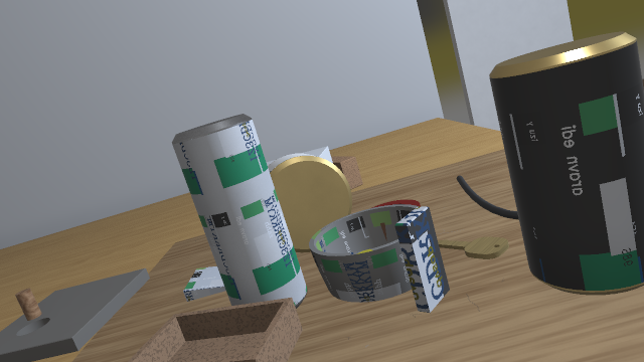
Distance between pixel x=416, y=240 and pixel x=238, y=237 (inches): 4
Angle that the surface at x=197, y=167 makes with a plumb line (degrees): 0
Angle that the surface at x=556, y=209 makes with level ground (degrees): 90
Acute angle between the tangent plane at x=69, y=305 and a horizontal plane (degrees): 0
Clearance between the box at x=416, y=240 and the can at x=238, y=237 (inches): 3
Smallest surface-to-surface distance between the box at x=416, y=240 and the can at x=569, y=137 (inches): 2
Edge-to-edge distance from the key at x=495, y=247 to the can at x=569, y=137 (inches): 1
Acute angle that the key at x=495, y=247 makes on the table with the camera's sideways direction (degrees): 48
